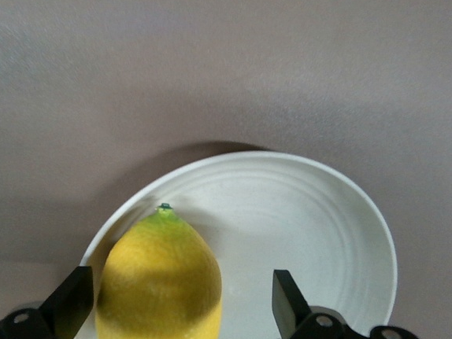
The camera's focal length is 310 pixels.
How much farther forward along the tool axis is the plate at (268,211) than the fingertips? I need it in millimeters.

26

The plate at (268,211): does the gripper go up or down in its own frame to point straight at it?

up

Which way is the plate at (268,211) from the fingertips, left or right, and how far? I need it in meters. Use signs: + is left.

-0.051

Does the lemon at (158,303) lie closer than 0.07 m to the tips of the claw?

Yes.

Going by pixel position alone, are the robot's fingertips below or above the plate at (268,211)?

Below.

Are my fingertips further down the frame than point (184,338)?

No.

